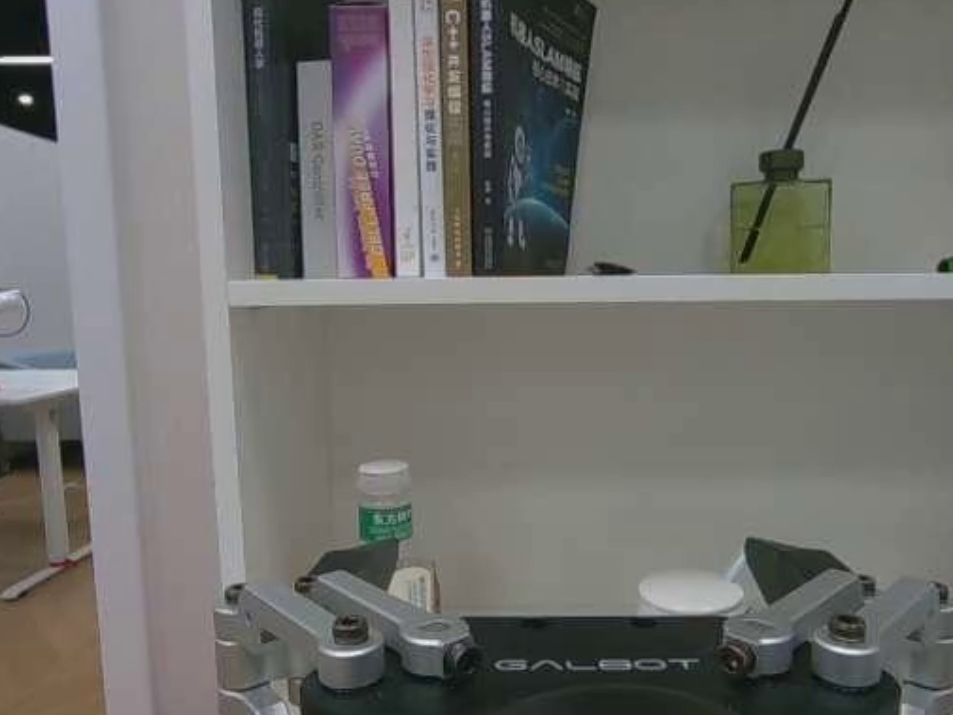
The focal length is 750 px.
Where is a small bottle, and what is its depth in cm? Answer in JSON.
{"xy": [785, 240], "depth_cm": 69.0}
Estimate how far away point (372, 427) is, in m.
0.774
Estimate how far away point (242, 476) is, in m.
0.540
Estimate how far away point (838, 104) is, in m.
0.736
